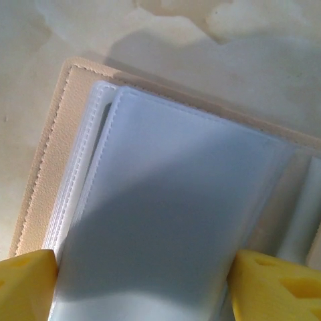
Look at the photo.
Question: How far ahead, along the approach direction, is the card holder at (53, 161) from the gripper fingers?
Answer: Around 2.4 cm forward.

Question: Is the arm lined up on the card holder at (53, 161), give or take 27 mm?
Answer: no

